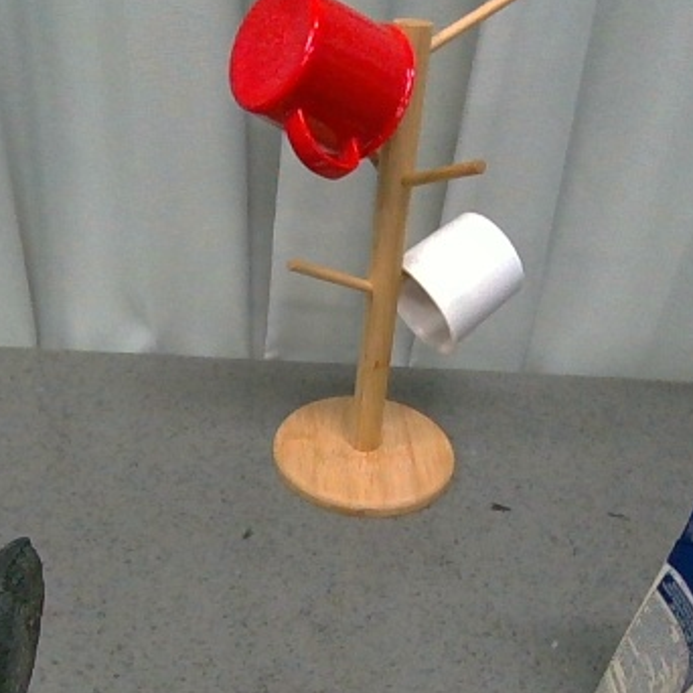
Ignoring left-right and up-down, how far ahead of the fingers along the approach axis is the red mug at <315, 65>?
Answer:
33.0 centimetres
How far does the cup at <465, 268> sit from the gripper fingertips?
Answer:
42.8 centimetres
On the wrist camera, does the arm need to shift up or down to be pointed dead at the red mug at <315, 65>?
Answer:
Up
